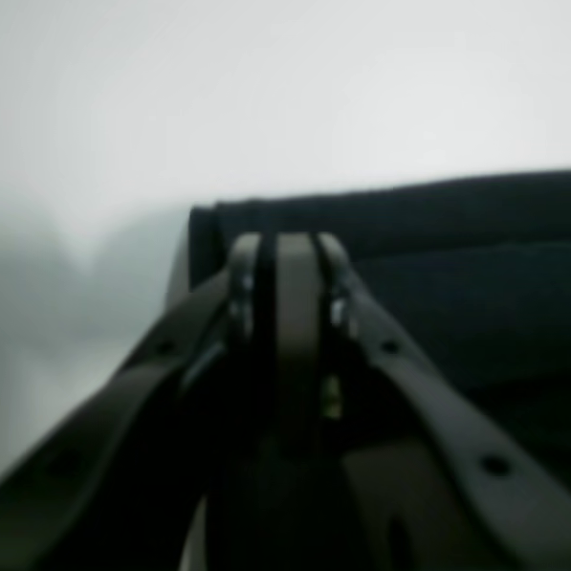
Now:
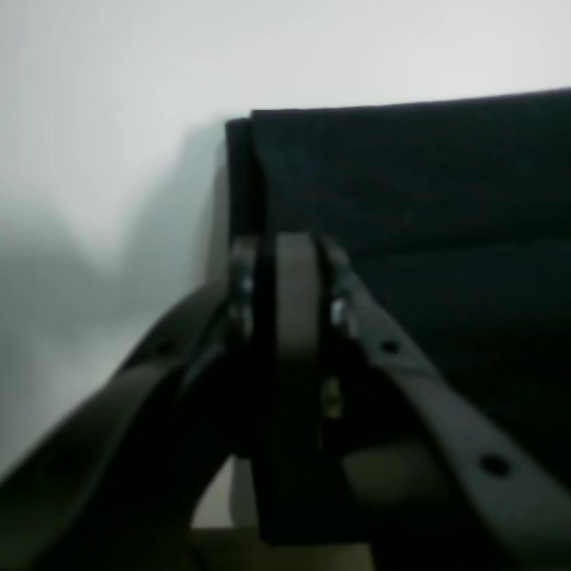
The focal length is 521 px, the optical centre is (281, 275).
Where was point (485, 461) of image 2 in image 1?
on the gripper
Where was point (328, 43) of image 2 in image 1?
[276, 163]
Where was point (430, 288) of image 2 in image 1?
hidden
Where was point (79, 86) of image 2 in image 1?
[27, 193]
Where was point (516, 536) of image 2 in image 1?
on the gripper
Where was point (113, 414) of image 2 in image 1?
on the gripper
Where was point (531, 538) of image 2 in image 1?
on the gripper
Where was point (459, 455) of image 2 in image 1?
on the gripper
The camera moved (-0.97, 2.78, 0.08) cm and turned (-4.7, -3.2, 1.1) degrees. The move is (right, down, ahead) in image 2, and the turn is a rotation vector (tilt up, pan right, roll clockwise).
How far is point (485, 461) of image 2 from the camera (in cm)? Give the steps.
Match in image 1: it moves with the camera, so can't triangulate
Estimated depth ≈ 6.3 cm
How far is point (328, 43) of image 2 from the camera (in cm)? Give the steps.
Match in image 1: (276, 163)
Lens distortion: small
Without the rotation = (276, 163) rotated by (4.7, 3.2, -1.1) degrees = (303, 117)
Shift in y = 117 - 43 = 74 px
Pixels from centre = 117 - 275 = -158 px
Depth = (focal length × move down - pixels from centre × move ahead) / shift = (521 × 2.78 - (-158) × 0.08) / 74 = (1448.38 - (-12.64)) / 74 = 1461.02 / 74 = 19.7 cm
